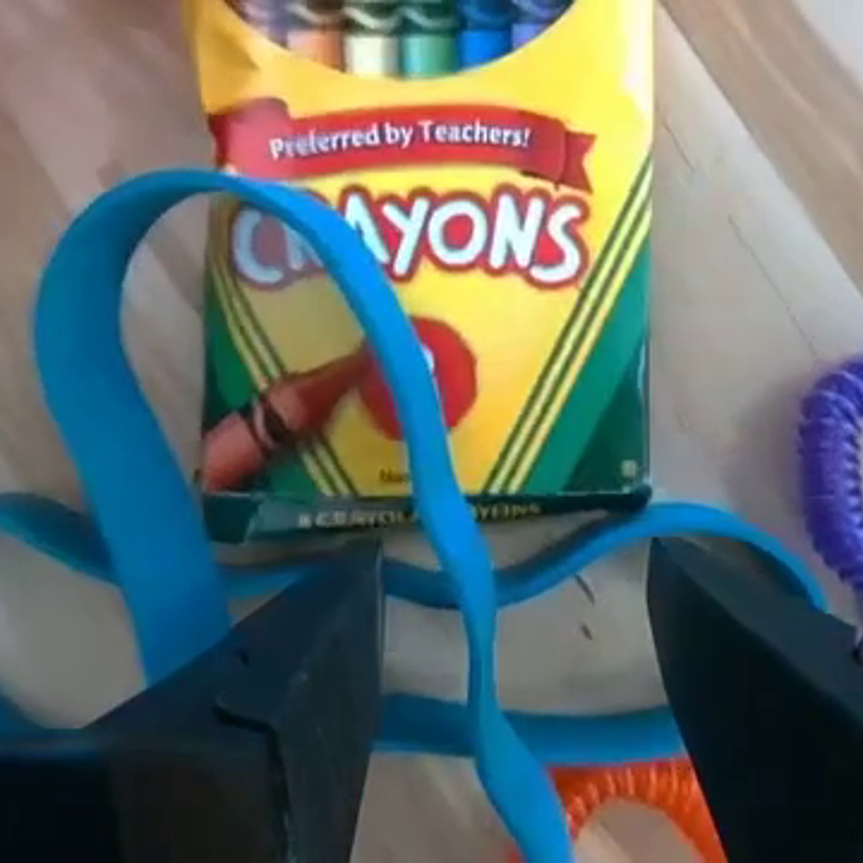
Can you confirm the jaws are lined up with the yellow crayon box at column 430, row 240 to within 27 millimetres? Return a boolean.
false

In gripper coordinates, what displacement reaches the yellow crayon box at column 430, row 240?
left 14 millimetres, then up 42 millimetres, then forward 17 millimetres

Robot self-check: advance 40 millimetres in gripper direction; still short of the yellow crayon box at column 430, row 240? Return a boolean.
false

